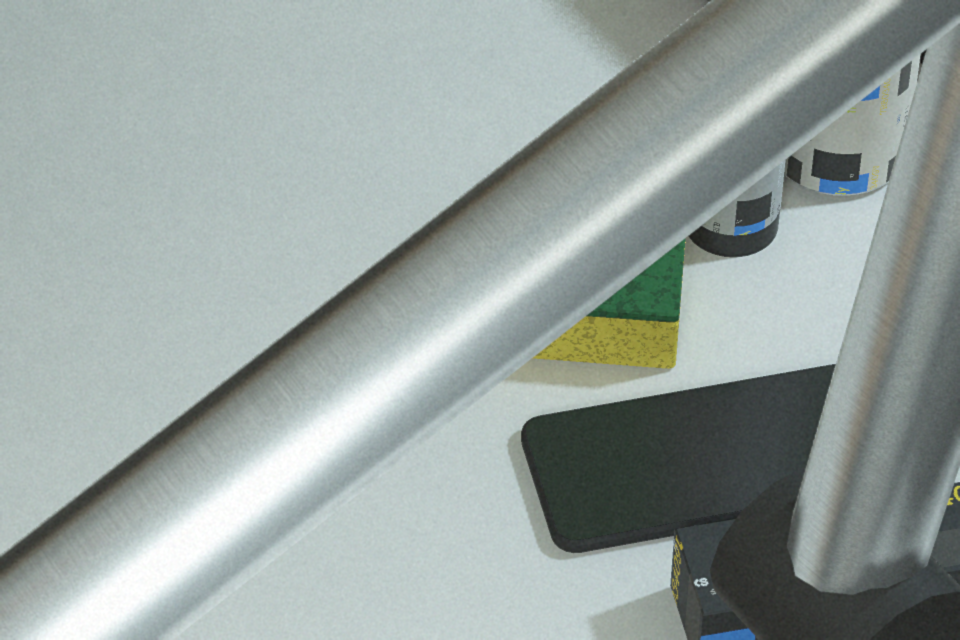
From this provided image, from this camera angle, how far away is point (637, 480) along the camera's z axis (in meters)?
1.579

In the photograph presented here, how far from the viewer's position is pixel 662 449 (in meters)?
1.591

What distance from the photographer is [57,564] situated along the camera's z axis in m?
1.073

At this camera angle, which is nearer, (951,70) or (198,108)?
(951,70)

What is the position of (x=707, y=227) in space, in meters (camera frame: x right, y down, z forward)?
(0.105, -0.043, 1.670)

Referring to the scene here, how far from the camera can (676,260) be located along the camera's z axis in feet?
5.335

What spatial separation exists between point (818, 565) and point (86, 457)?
0.407m

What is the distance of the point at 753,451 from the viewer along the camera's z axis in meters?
1.590

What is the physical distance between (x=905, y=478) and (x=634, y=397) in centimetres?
35.5

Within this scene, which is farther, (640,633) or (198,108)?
(198,108)

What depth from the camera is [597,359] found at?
163.0 cm

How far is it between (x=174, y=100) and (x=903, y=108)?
1.147 feet

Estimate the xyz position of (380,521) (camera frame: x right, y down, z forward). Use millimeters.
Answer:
(-43, 87, 1573)

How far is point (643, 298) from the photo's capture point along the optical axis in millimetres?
1610

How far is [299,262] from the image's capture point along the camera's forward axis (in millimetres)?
1675

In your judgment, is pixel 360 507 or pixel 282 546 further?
pixel 360 507

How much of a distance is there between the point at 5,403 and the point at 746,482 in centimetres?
33.1
